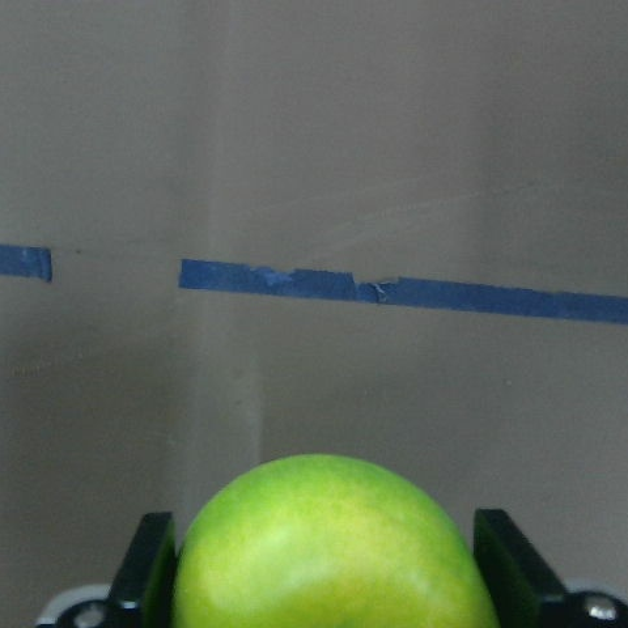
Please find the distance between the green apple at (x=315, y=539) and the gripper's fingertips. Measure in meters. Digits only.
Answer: 0.026
